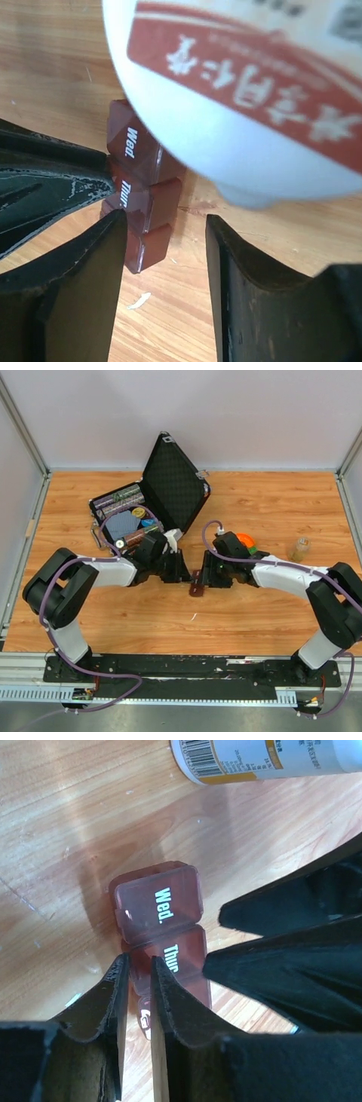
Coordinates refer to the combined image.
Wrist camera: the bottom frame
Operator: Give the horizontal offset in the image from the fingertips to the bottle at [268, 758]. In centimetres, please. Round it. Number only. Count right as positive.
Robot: +5
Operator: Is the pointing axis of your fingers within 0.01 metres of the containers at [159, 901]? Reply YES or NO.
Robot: NO
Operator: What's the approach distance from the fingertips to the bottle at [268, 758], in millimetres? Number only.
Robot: 51
